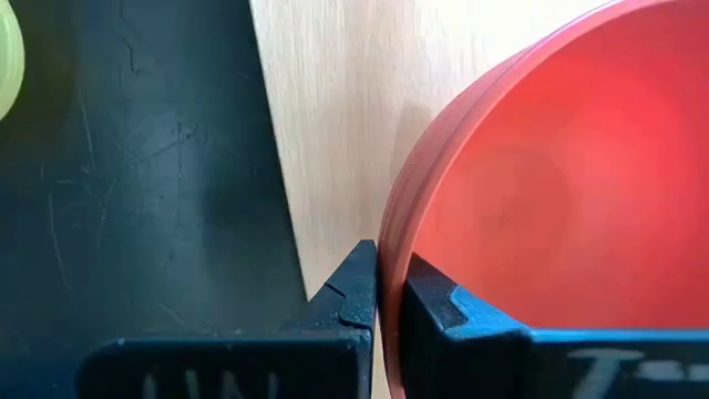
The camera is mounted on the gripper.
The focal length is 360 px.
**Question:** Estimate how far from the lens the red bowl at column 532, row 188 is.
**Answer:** Depth: 5.4 inches.

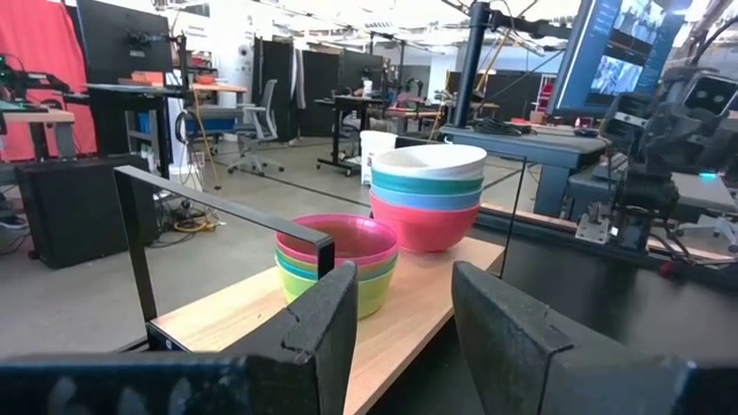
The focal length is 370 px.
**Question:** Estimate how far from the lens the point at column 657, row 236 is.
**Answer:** Depth: 25.9 inches.

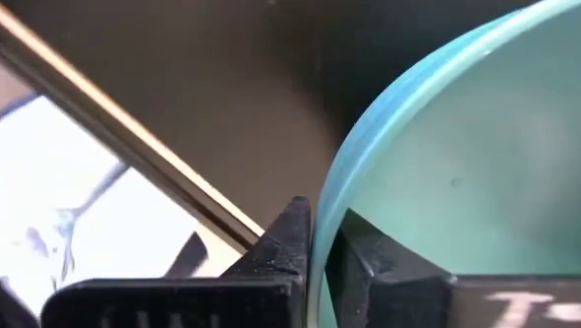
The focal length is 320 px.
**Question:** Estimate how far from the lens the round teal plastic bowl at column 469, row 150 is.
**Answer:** Depth: 4.6 inches.

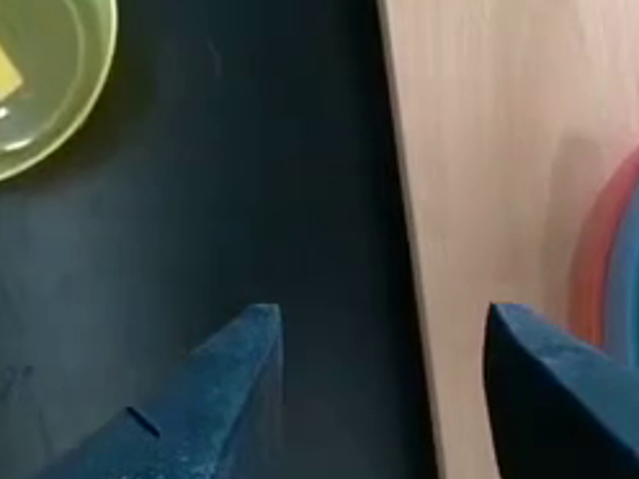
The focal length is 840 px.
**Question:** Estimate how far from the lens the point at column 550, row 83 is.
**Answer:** Depth: 12.1 inches.

